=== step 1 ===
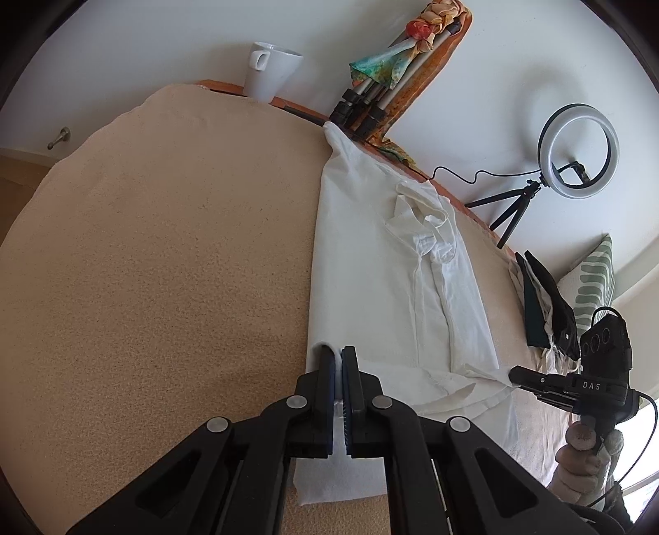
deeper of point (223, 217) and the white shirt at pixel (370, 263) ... the white shirt at pixel (370, 263)
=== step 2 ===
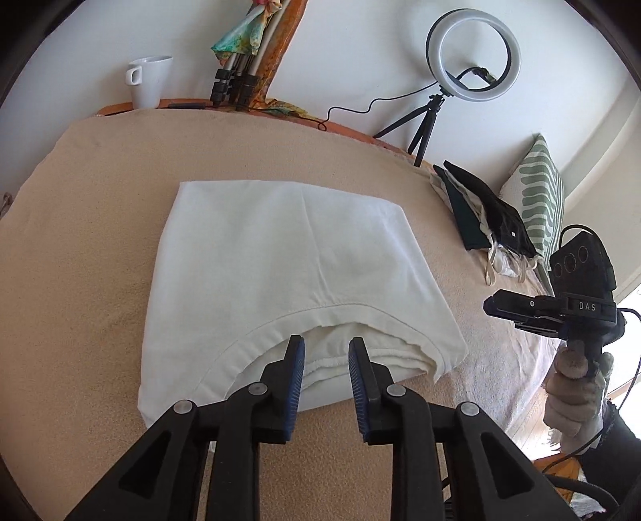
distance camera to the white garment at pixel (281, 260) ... 170 millimetres
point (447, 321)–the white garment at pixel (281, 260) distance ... 153 millimetres
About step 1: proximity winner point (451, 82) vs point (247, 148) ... point (247, 148)
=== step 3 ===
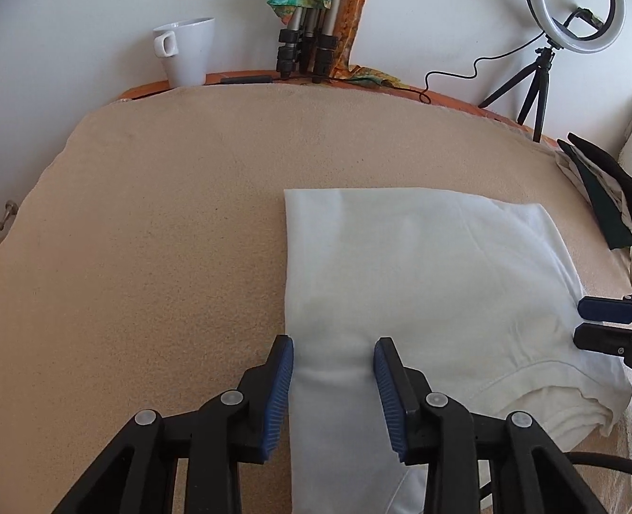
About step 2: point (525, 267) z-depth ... 425 millimetres
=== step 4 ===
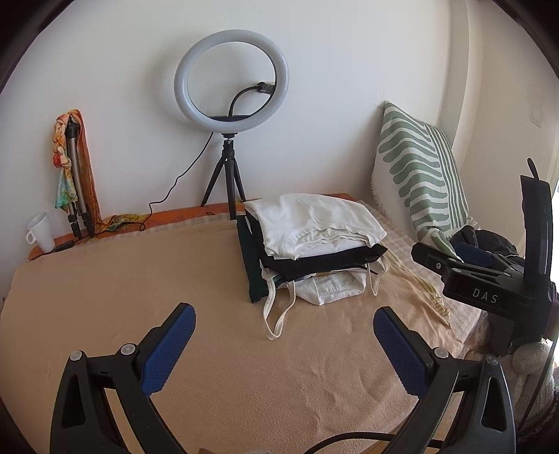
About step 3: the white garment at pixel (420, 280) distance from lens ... 151 millimetres
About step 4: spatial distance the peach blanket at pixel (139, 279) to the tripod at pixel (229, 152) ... 350 millimetres
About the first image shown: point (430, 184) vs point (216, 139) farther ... point (430, 184)
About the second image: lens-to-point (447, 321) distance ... 200 millimetres
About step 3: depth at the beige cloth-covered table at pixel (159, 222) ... 168 millimetres
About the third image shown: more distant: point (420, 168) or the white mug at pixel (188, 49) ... the white mug at pixel (188, 49)
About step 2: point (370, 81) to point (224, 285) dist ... 530 millimetres
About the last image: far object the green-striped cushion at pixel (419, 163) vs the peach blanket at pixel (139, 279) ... the green-striped cushion
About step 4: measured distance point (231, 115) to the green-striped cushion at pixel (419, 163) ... 626 millimetres
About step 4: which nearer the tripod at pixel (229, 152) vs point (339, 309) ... point (339, 309)
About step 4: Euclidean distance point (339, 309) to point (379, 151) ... 615 millimetres
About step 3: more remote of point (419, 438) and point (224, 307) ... point (224, 307)
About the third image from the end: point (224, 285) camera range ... 147 millimetres
